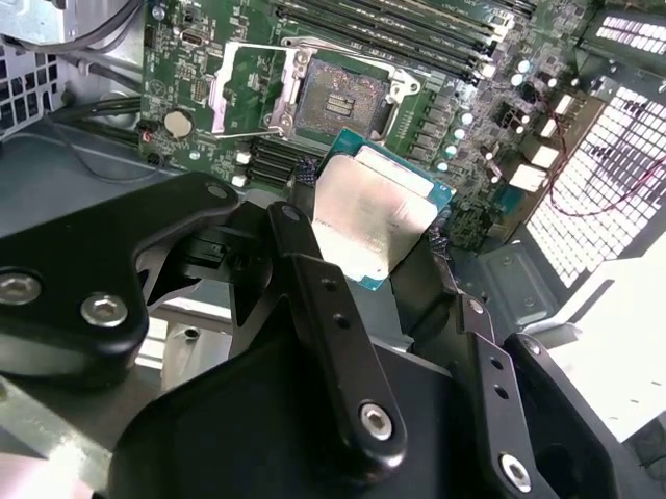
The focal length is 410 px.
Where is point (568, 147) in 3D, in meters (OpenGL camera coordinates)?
(0.169, 0.071, -0.291)

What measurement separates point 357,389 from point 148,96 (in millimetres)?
309

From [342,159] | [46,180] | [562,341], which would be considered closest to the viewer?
[342,159]

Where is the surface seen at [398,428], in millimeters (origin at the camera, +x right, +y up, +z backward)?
(10, -28, -64)

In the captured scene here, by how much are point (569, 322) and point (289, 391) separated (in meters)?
0.23

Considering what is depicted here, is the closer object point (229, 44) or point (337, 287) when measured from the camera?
point (337, 287)

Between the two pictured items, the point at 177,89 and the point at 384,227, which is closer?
the point at 384,227

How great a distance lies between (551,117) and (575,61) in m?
0.04

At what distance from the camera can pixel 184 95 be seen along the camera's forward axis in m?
0.30

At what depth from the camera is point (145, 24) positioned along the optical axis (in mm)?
278

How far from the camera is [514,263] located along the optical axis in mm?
300

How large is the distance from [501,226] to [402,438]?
30.5 cm

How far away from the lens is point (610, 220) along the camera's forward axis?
0.24 meters

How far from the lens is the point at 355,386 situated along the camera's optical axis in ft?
0.22

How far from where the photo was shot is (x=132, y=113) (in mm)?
330

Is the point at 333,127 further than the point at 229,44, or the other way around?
the point at 333,127

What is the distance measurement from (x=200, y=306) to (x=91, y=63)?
0.22 meters

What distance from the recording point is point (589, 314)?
0.794 ft

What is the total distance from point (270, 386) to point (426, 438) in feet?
0.10

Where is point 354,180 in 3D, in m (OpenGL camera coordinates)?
(0.008, 0.023, -0.139)

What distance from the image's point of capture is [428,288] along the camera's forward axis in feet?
0.43

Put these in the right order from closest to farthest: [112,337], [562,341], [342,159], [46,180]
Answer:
1. [112,337]
2. [342,159]
3. [562,341]
4. [46,180]

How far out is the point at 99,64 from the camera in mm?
307
